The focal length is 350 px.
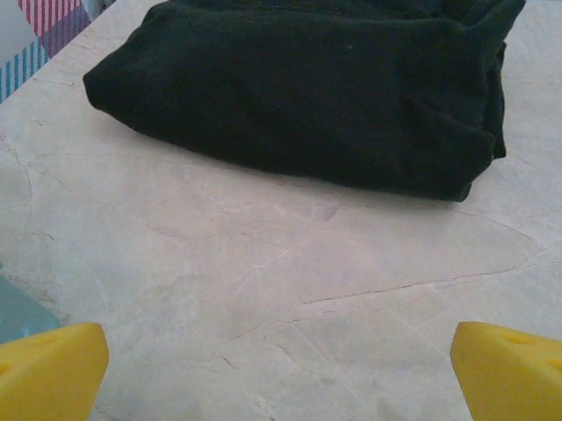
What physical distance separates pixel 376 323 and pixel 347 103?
0.363 ft

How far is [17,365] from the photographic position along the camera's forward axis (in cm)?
6.8

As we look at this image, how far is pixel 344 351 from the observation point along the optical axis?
13.9cm

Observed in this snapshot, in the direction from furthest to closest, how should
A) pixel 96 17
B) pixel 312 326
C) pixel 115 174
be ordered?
pixel 96 17
pixel 115 174
pixel 312 326

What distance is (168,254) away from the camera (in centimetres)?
17.1

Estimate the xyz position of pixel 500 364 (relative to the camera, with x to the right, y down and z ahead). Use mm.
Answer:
(49, 33, 74)

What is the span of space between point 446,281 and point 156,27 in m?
0.224

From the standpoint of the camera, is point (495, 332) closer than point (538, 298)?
Yes

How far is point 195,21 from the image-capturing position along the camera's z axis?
0.683ft

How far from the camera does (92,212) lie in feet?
0.622

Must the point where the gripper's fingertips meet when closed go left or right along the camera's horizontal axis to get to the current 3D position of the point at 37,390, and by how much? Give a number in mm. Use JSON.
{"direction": "left", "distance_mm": 48}

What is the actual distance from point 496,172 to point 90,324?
211mm

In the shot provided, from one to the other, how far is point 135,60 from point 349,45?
0.125 meters

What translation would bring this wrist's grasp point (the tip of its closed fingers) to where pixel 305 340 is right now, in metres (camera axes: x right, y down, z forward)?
(0.011, 0.018, 0.050)

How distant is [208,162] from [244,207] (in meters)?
0.043

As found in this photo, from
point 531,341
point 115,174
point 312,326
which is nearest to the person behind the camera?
point 531,341

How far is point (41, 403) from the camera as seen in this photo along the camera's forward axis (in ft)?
0.228

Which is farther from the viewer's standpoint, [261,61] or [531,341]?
[261,61]

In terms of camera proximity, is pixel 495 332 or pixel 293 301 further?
pixel 293 301

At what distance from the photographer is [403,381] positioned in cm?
13.2

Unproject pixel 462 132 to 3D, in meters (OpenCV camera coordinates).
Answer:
(0.091, -0.039, 0.167)

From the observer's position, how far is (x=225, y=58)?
0.619 ft

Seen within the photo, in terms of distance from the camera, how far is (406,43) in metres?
0.182

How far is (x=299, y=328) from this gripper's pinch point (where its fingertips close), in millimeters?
56

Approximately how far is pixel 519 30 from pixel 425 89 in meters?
0.190

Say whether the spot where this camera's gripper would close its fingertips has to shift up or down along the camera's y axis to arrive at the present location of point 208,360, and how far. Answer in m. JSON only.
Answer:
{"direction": "down", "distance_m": 0.026}

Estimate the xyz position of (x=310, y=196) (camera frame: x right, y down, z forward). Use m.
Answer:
(0.019, -0.008, 0.190)
